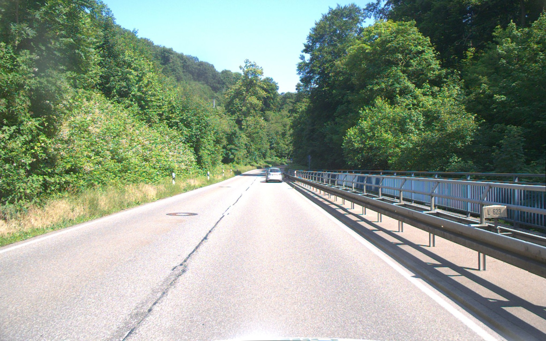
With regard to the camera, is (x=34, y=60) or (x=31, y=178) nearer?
(x=34, y=60)

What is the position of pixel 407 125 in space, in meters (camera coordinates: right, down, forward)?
(8.84, -2.75, 31.17)

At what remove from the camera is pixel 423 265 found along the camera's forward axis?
7.17 metres

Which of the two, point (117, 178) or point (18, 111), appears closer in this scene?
point (18, 111)

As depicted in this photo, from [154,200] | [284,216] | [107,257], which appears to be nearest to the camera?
[107,257]

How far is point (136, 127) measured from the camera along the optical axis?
31.7 meters

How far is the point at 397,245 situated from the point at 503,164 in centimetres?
1848

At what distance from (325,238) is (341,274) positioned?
11.4 feet

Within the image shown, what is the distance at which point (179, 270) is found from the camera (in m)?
7.05

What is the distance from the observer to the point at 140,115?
38.9m

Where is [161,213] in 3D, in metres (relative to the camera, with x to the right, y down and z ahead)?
(-3.90, 1.48, 15.48)

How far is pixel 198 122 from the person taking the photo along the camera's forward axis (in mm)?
45056

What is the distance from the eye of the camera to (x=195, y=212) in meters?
16.1

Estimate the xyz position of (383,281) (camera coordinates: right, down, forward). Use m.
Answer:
(1.48, 1.52, 6.44)

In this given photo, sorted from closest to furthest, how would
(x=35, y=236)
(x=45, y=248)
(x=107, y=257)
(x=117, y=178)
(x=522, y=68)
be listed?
(x=107, y=257), (x=45, y=248), (x=35, y=236), (x=117, y=178), (x=522, y=68)

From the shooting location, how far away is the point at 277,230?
11429mm

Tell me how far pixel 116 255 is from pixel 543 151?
28790 mm

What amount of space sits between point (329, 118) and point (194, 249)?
6463 centimetres

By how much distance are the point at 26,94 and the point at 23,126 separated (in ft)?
2.57

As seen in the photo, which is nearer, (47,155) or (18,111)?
(18,111)

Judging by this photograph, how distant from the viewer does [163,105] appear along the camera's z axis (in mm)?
42967

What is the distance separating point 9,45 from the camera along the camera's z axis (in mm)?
11014

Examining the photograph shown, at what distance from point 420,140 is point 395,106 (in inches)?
499
